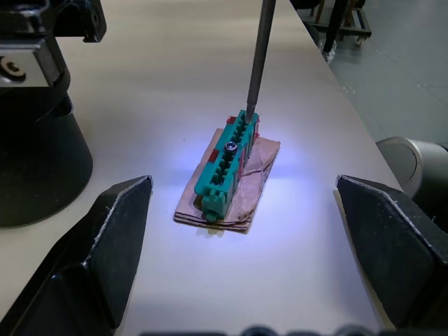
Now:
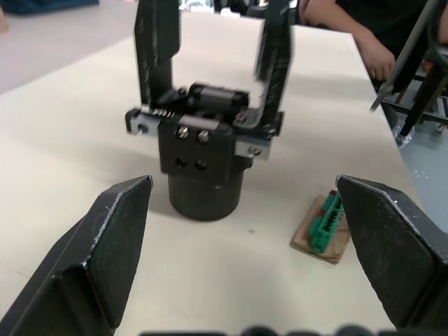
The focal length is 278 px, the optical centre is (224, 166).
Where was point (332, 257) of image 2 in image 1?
[238, 223]
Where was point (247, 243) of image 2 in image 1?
hidden
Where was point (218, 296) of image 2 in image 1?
out of view
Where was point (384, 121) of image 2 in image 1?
[296, 20]
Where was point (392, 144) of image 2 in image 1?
[308, 44]
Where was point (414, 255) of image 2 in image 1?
on the gripper
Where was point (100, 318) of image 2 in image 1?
on the gripper
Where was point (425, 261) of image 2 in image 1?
on the gripper
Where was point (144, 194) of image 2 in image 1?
on the gripper
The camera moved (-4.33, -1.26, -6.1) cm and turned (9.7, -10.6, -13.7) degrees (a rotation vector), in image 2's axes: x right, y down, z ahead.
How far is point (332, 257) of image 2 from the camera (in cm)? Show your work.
Match in image 1: (238, 223)
Lens distortion: small
Corrected for the turn = (238, 223) rotated by (-9.7, 10.6, 13.7) degrees = (271, 284)
Disparity in x = 271 - 332 = -61 px
Pixels from centre = 271 - 224 = 47 px
Depth = (focal length * move right - pixels from centre * move ahead) / disparity = (278 * (-4.33) - 47 * (-6.1)) / (-61) = (-1203.74 - (-286.7)) / (-61) = -917.04 / (-61) = 15.0 cm
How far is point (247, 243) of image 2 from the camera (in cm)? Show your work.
Match in image 1: hidden, so can't triangulate
Depth by eye: about 15.4 cm
